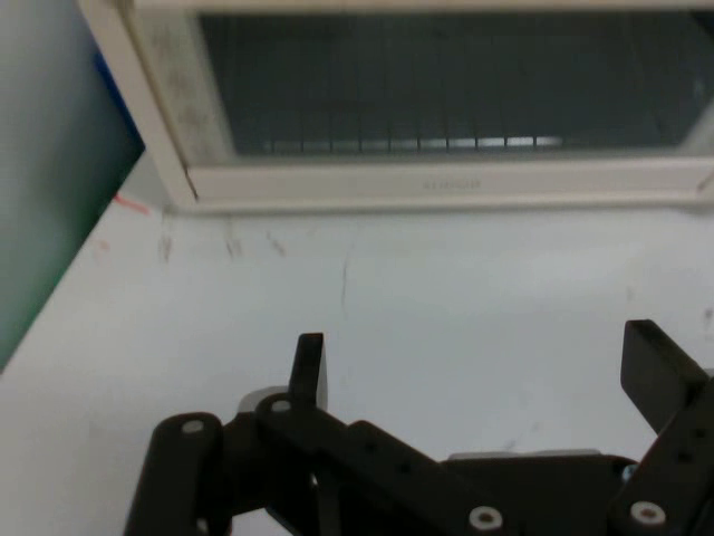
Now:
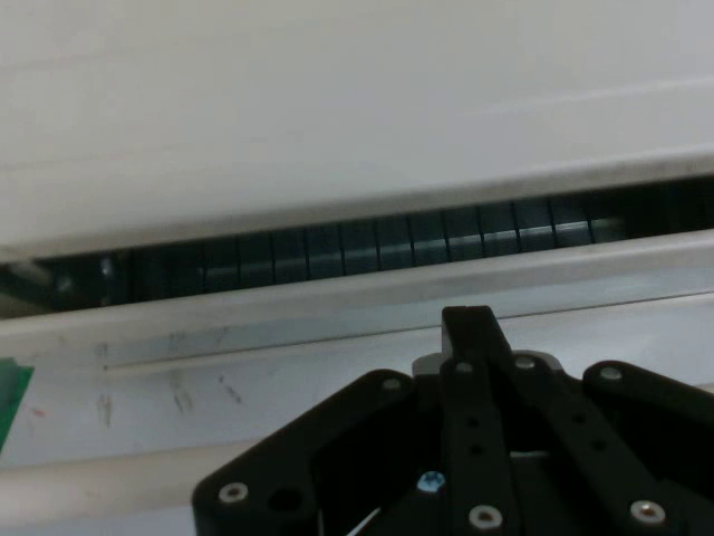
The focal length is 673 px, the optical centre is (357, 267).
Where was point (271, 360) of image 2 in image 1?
[313, 224]
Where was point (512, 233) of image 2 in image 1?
[526, 138]
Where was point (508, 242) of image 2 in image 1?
[522, 144]
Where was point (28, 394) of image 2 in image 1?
[98, 229]
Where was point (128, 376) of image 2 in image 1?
[188, 224]
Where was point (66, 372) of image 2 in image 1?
[134, 216]
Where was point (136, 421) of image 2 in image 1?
[191, 258]
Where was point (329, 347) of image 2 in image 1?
[363, 220]
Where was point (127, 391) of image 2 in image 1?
[186, 235]
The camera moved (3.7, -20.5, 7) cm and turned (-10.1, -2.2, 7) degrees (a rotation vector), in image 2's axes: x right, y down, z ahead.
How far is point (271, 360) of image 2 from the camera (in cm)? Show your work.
Same point in image 1: (313, 224)
Lens distortion: small
Corrected for the turn = (313, 224) rotated by (10.1, 2.2, -7) degrees = (326, 107)
Disparity in y = 107 - 360 = -253 px
Pixels from centre = 107 - 267 = -160 px
Depth = (focal length × move down - pixels from centre × move ahead) / disparity = (673 × (-20.5) - (-160) × 7) / (-253) = (-13796.5 - (-1120)) / (-253) = -12676.5 / (-253) = 50.1 cm
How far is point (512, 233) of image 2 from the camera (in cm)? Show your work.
Same point in image 1: (526, 138)
Lens distortion: small
Corrected for the turn = (526, 138) rotated by (10.1, 2.2, -7) degrees = (538, -16)
Disparity in y = -16 - 233 = -249 px
Pixels from centre = -16 - 267 = -283 px
Depth = (focal length × move down - pixels from centre × move ahead) / disparity = (673 × (-20.5) - (-283) × 7) / (-249) = (-13796.5 - (-1981)) / (-249) = -11815.5 / (-249) = 47.5 cm
